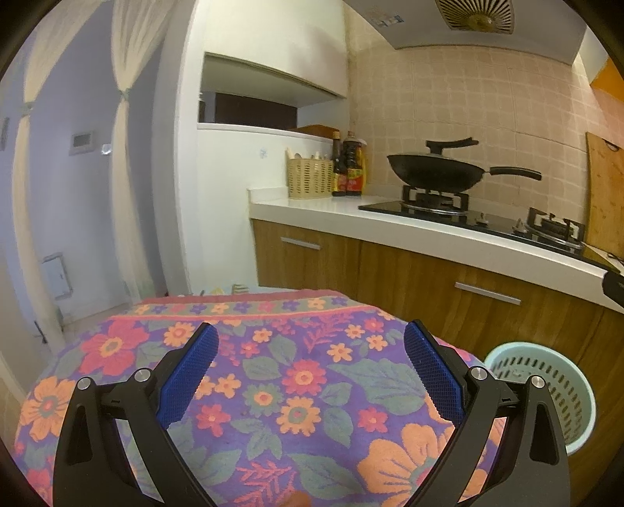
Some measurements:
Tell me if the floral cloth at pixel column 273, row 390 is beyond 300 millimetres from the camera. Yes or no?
No
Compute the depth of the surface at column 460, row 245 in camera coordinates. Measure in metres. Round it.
That's 0.37 metres.
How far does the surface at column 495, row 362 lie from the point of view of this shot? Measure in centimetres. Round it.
About 30 centimetres.
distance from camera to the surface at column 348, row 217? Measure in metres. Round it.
The depth is 0.52 metres.
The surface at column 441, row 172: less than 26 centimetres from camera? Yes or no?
No
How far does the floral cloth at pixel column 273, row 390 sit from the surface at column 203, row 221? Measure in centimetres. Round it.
roughly 55 centimetres
